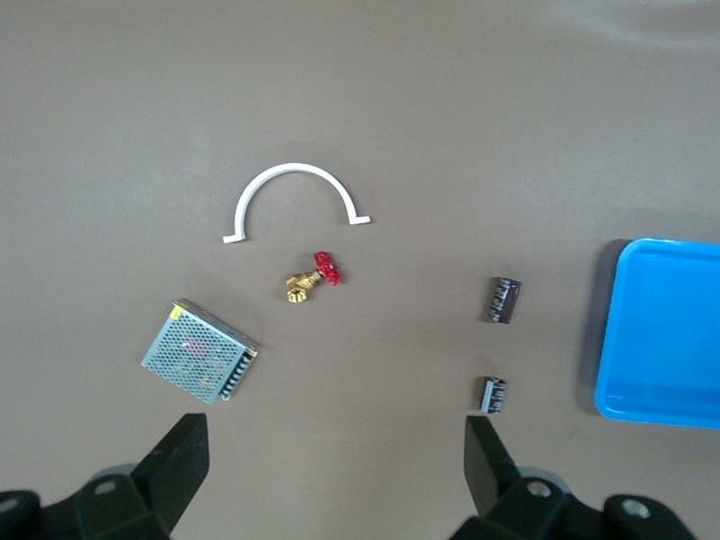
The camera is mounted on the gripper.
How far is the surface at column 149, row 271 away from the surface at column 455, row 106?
around 19.1 in
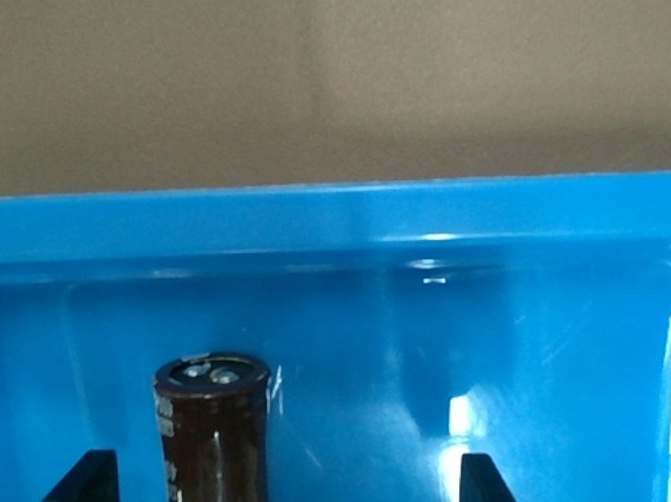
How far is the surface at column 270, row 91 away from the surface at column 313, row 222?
around 1.8 in
